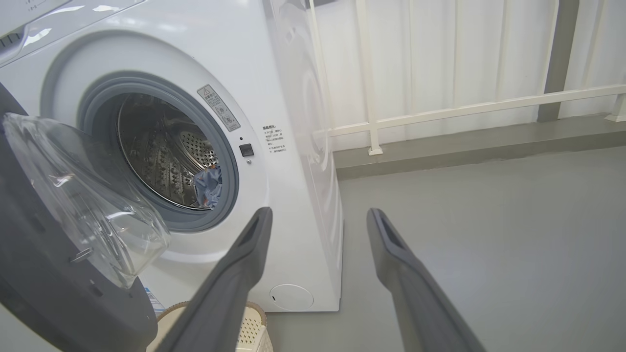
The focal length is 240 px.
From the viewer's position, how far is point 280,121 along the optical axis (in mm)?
377

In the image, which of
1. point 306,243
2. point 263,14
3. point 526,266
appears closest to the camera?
point 263,14

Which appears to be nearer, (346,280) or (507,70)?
(346,280)

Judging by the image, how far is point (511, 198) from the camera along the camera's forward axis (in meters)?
0.871

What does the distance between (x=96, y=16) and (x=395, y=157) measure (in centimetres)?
117.4

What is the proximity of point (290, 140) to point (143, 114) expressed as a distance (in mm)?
602

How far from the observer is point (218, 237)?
1.806ft

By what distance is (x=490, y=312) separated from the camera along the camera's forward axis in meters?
0.541

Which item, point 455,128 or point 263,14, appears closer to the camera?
point 263,14

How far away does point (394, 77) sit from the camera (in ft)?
3.976

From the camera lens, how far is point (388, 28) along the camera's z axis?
3.668 ft

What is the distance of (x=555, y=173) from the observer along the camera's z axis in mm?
944

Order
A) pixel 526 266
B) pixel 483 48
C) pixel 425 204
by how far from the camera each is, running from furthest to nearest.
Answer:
pixel 483 48, pixel 425 204, pixel 526 266

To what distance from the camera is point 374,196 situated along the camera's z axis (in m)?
1.087

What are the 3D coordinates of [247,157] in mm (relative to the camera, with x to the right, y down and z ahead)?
(-117, -69, 439)

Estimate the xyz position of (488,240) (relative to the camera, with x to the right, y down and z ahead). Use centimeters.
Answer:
(54.4, 14.0, 72.5)

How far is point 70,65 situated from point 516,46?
5.174 feet

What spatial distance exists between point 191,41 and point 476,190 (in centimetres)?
106.3

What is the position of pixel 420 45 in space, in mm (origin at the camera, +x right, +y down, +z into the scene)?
(520, -714, 1125)

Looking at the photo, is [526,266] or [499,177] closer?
[526,266]

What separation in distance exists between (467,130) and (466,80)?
28.2cm

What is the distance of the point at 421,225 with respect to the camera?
0.853 meters

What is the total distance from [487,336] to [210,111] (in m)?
0.714
